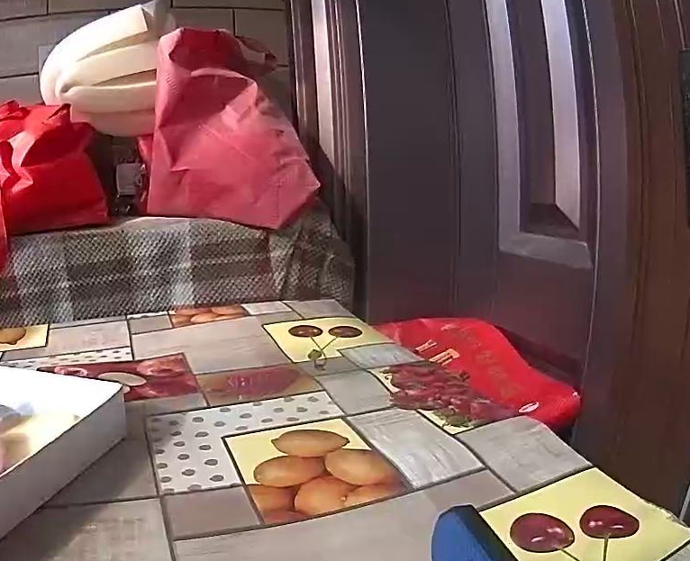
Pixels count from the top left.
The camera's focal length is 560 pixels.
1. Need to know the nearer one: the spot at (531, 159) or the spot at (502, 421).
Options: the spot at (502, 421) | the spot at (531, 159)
the spot at (502, 421)
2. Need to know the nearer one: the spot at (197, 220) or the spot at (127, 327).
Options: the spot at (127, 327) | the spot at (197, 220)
the spot at (127, 327)
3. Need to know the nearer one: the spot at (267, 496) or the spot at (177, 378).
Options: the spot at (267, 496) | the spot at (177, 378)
the spot at (267, 496)
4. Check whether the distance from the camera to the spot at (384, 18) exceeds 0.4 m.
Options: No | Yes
Yes
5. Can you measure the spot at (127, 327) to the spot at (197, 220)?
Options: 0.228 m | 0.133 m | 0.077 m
0.228 m
